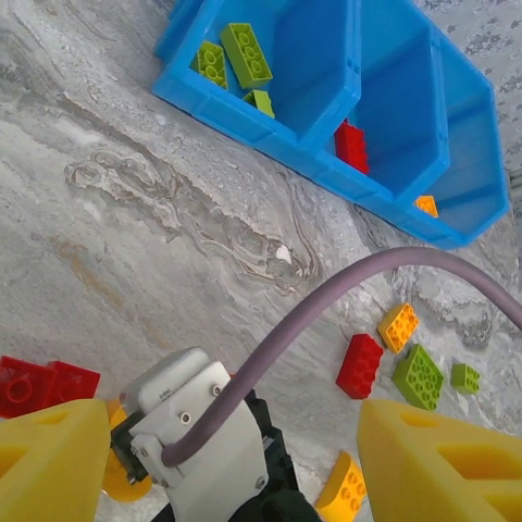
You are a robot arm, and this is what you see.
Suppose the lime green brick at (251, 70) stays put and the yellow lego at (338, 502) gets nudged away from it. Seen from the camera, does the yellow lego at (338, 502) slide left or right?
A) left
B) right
B) right
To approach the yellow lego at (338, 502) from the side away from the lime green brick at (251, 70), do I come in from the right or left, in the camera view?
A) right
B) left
A) right
